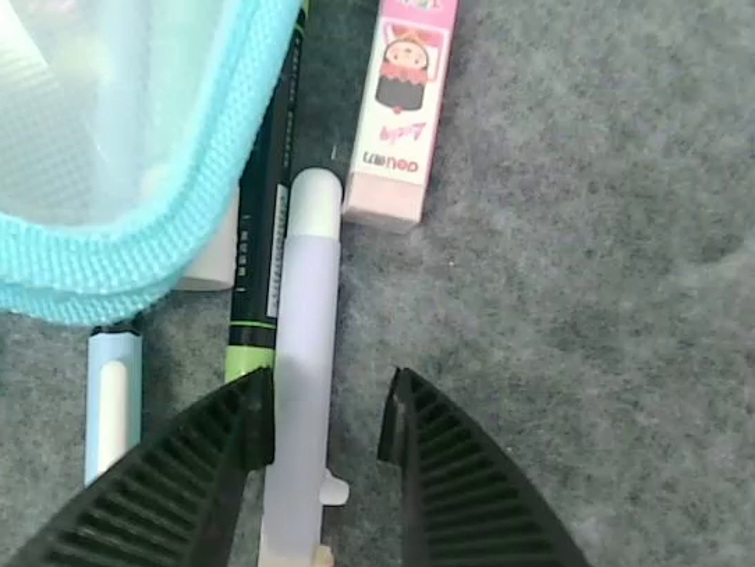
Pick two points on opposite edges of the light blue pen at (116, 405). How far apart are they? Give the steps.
True size ~ 1.1 cm
Opposite edges: (87, 404), (141, 406)
Apparent size = sqrt((141 - 87)**2 + (406 - 404)**2) = 54 px
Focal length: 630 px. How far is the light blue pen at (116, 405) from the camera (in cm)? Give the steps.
Depth = focal length * true size / apparent size = 630 * 1.1 / 54 = 12.8 cm
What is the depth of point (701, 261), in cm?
14.5
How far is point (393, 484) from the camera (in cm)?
13.4
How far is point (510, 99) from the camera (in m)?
0.146
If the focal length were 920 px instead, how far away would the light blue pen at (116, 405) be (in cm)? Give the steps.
Depth = focal length * true size / apparent size = 920 * 1.1 / 54 = 18.7 cm
